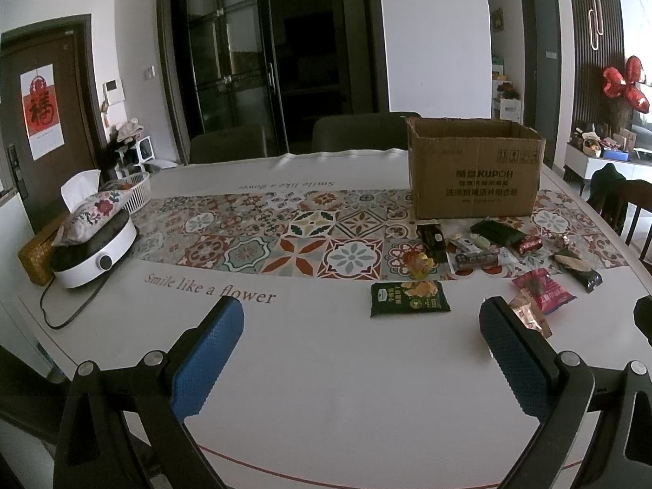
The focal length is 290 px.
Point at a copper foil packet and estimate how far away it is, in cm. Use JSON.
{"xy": [564, 257], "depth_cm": 34.9}
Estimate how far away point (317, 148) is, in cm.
92.2
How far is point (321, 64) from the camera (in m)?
1.610
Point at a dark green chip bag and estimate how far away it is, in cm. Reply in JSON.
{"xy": [391, 296], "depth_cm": 33.3}
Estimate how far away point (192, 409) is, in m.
0.059
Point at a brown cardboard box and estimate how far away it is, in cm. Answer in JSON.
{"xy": [469, 168], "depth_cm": 43.8}
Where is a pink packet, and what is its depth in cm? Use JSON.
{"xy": [549, 294], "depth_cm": 28.3}
